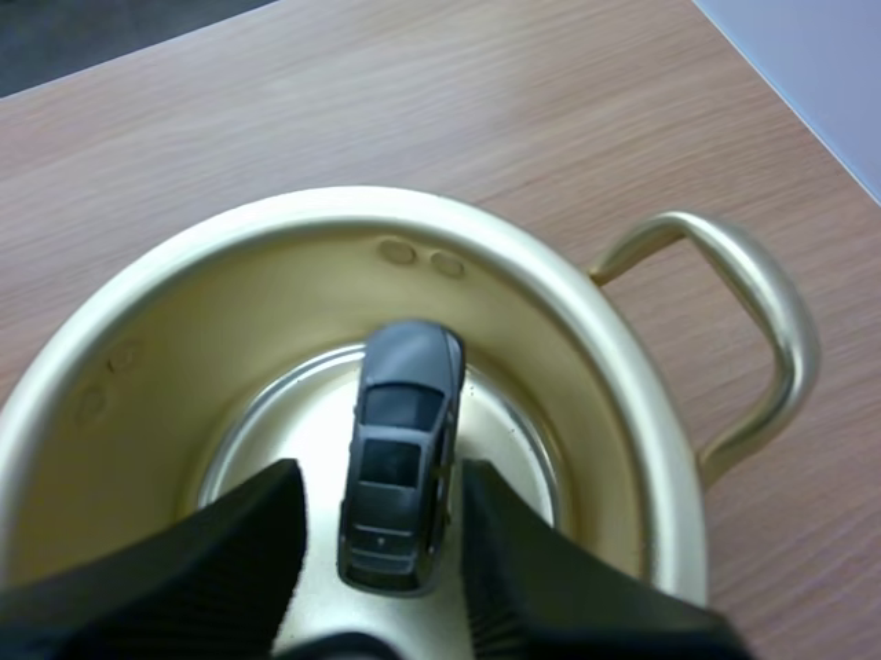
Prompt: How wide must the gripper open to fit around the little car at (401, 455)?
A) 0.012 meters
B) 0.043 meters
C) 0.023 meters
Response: C

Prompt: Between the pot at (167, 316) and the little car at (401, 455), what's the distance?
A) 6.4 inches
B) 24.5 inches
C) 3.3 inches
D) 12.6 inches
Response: C

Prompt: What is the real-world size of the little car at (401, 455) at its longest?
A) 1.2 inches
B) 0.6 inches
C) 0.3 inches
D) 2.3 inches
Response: D

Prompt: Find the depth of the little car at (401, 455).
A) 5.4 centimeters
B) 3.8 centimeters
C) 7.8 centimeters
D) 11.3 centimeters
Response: D

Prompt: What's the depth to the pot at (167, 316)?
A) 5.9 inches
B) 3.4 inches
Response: A

